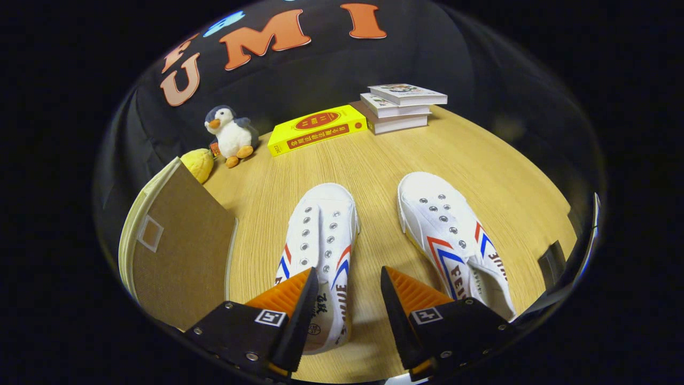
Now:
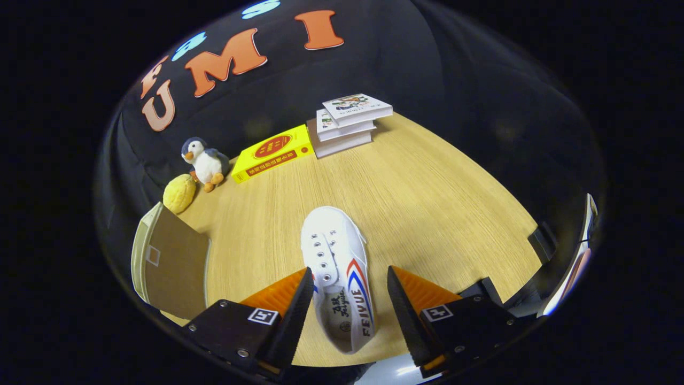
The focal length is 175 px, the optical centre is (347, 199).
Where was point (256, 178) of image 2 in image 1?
[299, 150]
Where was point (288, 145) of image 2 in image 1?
[339, 119]
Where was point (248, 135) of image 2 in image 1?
[282, 112]
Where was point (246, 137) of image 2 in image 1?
[278, 114]
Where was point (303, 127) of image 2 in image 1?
[350, 107]
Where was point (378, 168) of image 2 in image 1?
[444, 148]
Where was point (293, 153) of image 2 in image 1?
[345, 127]
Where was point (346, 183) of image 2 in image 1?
[417, 158]
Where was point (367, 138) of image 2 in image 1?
[423, 122]
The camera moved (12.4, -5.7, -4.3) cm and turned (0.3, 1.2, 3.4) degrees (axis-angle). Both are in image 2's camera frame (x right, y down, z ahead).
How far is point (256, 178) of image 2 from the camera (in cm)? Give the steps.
Match in image 1: (299, 150)
Lens distortion: too large to triangulate
Estimated depth ≈ 45.2 cm
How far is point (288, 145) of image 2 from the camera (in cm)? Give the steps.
Match in image 1: (339, 119)
Lens distortion: too large to triangulate
Estimated depth ≈ 46.3 cm
